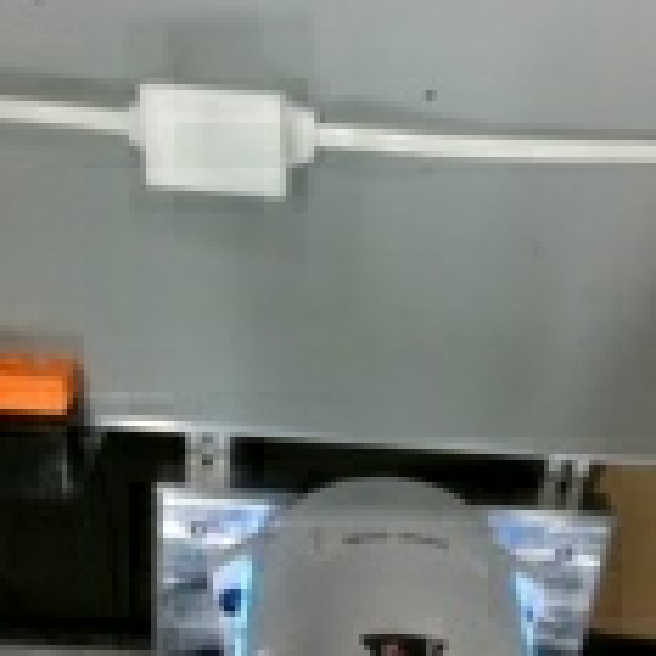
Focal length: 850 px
i need the depth for point <563, 496>
=> Approx. 48 centimetres
What is the distance between the camera and point <378, 339>?
=> Approx. 31 centimetres
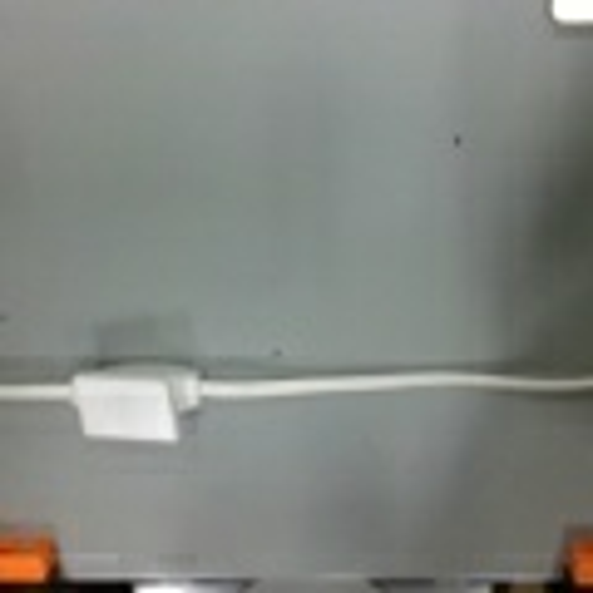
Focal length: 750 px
i need the depth for point <180, 27>
=> Approx. 29 centimetres
What is the distance between the camera and point <61, 298>?
=> Approx. 33 centimetres
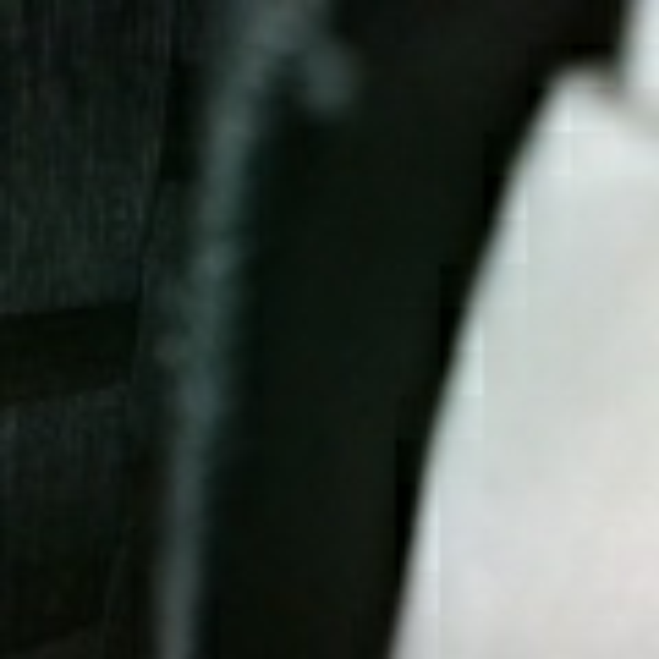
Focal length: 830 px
i need the depth for point <24, 486>
=> Approx. 24 centimetres
What is the distance between the camera and point <24, 90>?
=> Approx. 20 centimetres
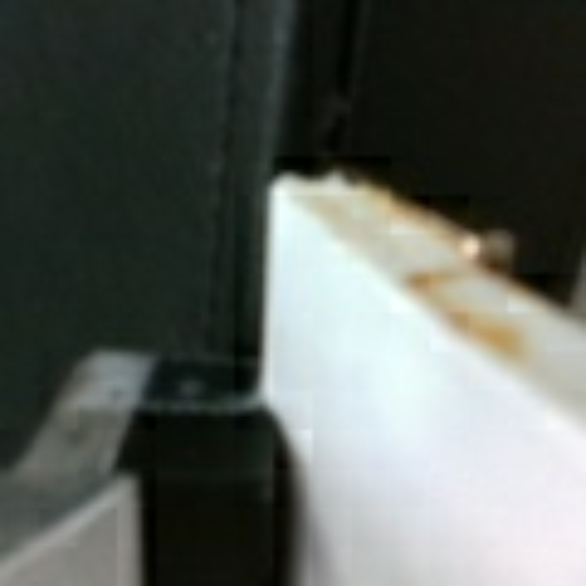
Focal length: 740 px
i need the depth for point <46, 119>
=> Approx. 8 centimetres
What is the distance between the camera and point <495, 90>?
=> Approx. 7 centimetres
